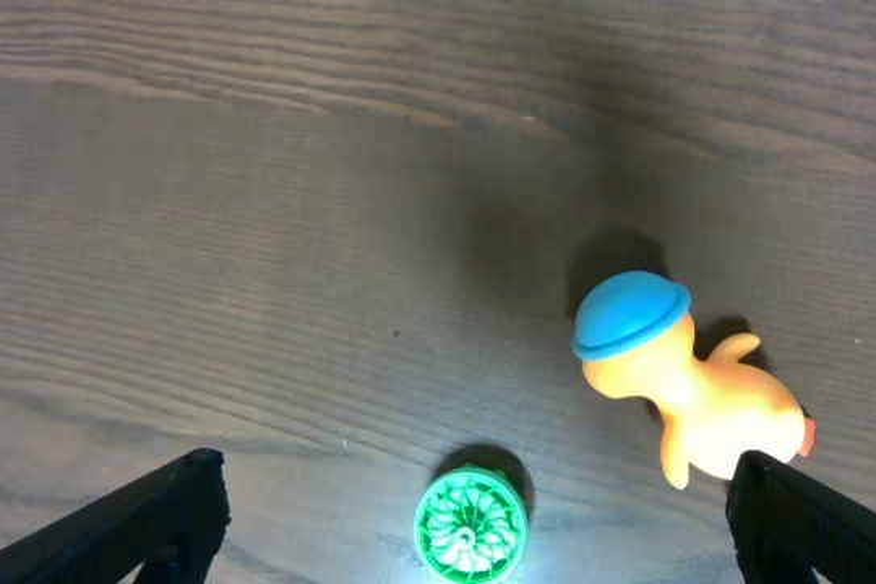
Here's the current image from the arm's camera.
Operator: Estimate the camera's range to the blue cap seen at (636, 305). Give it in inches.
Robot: Approximately 8.4 inches.
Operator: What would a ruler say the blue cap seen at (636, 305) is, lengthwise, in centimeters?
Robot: Approximately 4.9 centimeters.
